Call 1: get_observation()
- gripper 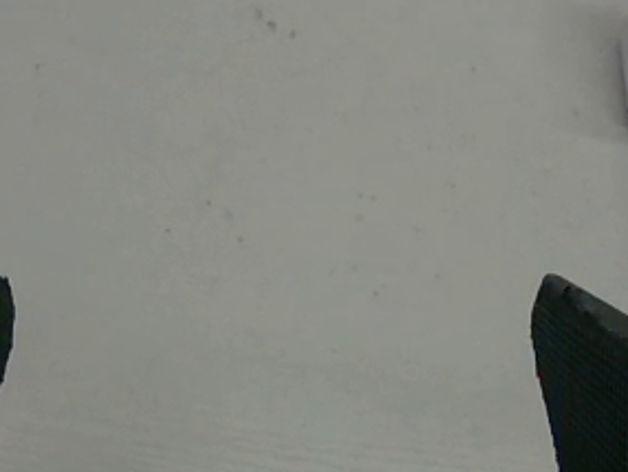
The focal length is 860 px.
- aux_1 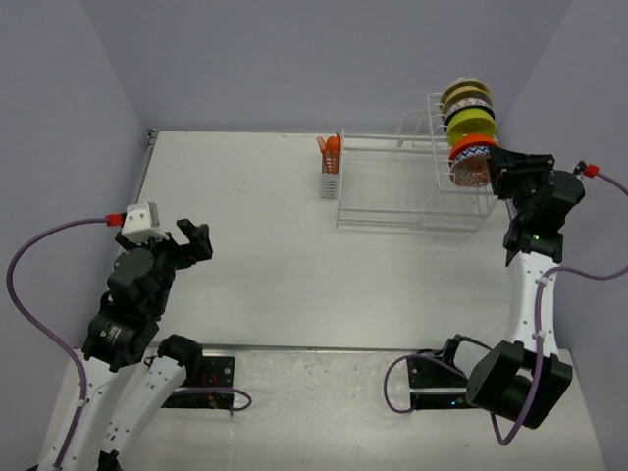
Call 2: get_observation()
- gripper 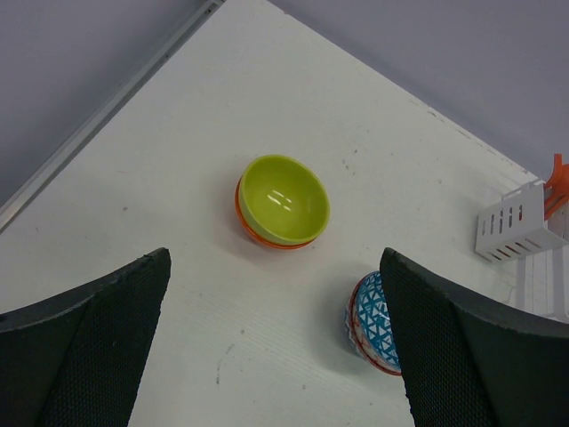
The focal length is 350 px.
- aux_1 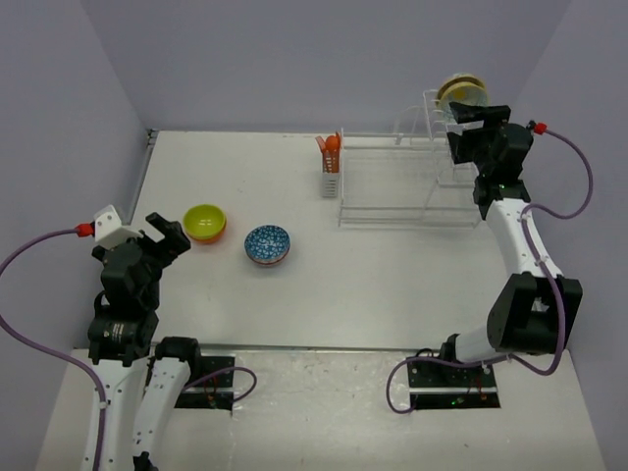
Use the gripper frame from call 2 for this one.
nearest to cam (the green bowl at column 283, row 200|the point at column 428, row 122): the green bowl at column 283, row 200
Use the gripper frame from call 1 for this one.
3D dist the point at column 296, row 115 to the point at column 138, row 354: 6.7 in
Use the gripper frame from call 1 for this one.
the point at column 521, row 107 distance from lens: 21.6 in
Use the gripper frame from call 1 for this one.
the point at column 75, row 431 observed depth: 15.6 in
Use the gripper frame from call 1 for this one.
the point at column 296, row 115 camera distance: 19.8 in
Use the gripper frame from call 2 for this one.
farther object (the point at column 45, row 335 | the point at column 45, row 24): the point at column 45, row 24
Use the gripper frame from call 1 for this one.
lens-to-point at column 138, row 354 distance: 16.5 in
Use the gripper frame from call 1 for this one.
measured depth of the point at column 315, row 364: 17.3 in
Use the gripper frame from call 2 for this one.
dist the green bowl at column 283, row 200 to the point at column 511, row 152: 21.4 in
